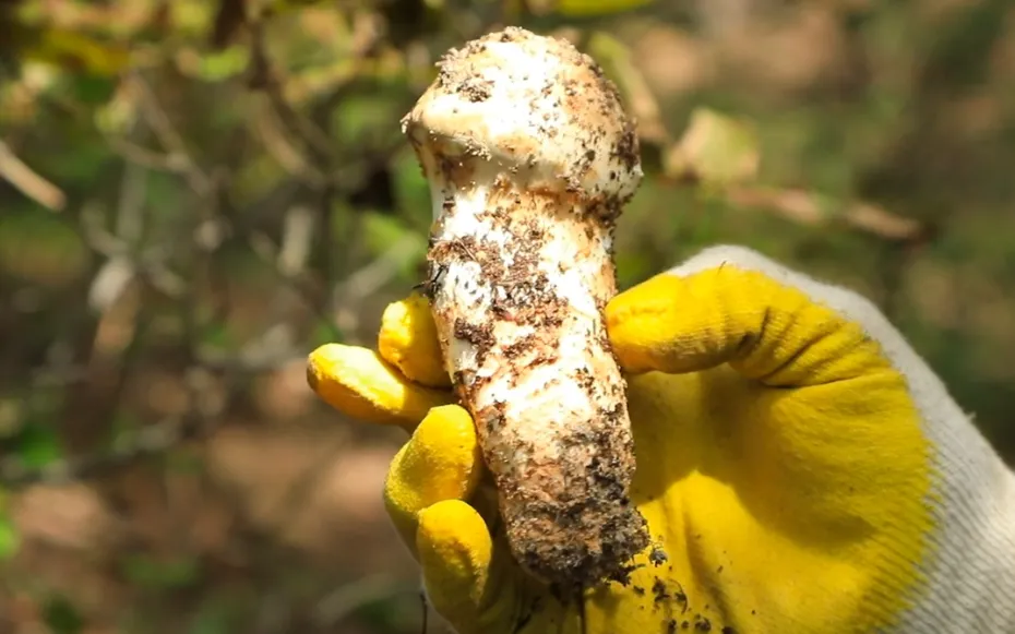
The actual distance between the point at column 564, row 79 and the mushroom located at column 534, row 289 is close to 0.052 metres.
The white mushroom cap located at column 532, row 115 and the point at column 640, row 392 are 0.077 metres apart.
Straight-line distance, the point at column 468, row 531 to the point at column 480, row 336: 0.046 metres.
Along the camera's viewing axis, the white mushroom cap is 0.322 metres out.
The camera is separated from the point at column 480, row 336 by 0.318 metres.
Looking through the camera, the mushroom is about 0.322 metres away.
The camera's distance to the point at column 640, row 392 comes out to 0.347 metres.
